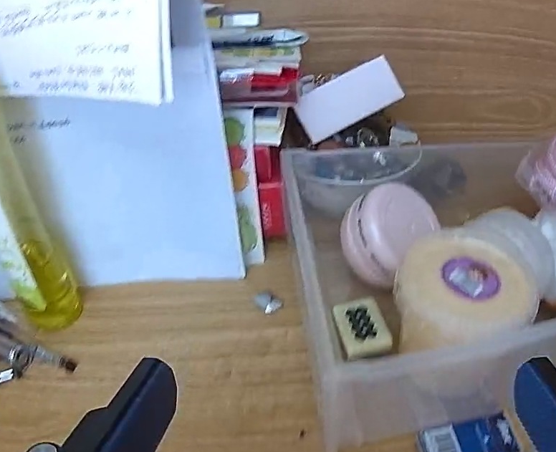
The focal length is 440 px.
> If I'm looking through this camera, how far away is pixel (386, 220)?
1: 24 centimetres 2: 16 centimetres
1
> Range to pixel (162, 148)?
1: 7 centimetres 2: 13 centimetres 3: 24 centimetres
3
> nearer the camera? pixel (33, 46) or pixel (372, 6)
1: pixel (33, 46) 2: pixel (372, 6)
1
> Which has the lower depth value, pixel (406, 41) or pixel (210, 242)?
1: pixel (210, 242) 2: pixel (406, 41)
1
